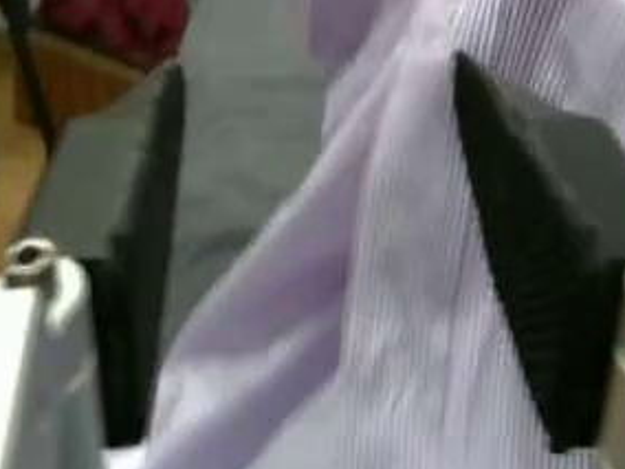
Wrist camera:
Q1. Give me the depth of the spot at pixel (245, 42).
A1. 102.3cm

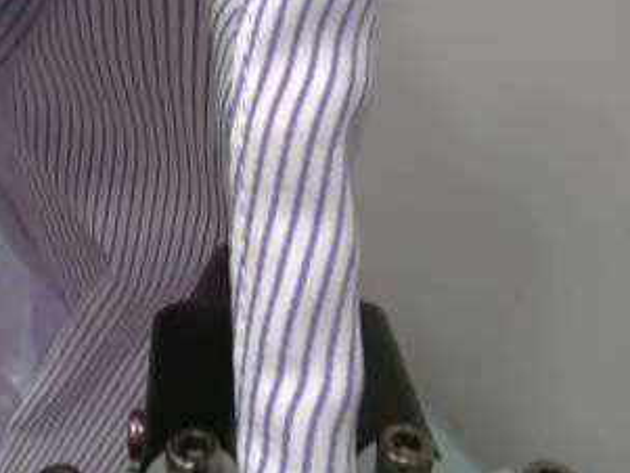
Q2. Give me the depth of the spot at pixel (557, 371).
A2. 50.3cm

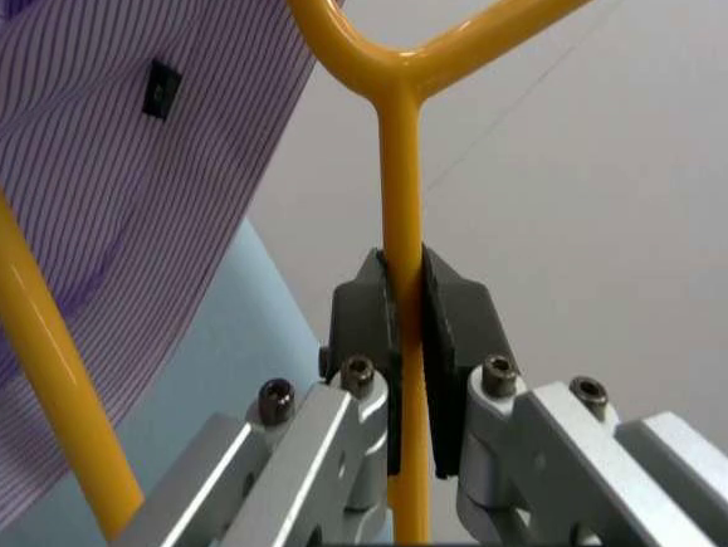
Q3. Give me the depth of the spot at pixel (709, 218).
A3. 64.5cm

